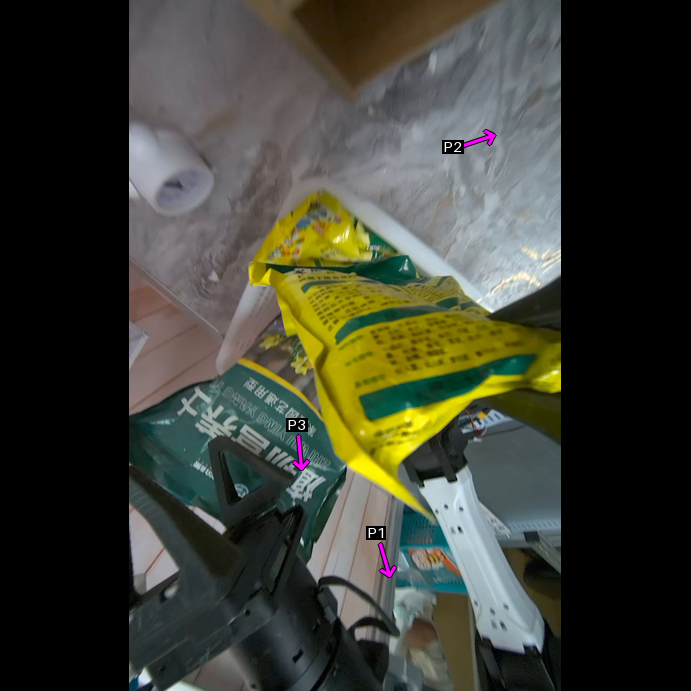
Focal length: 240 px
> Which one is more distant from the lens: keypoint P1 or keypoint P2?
Keypoint P1, by depth.
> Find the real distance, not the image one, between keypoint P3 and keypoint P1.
My estimate is 51 centimetres.
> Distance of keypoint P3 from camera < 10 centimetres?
no
